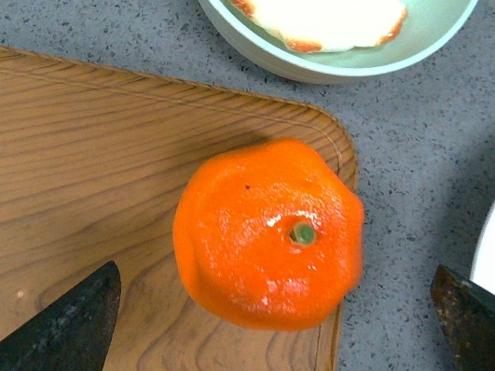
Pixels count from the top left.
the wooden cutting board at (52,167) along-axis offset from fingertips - 0.075 m.
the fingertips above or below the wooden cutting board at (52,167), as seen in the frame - Below.
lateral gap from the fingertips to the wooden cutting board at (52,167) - Left: 0.093 m.
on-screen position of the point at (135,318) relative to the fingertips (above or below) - Below.
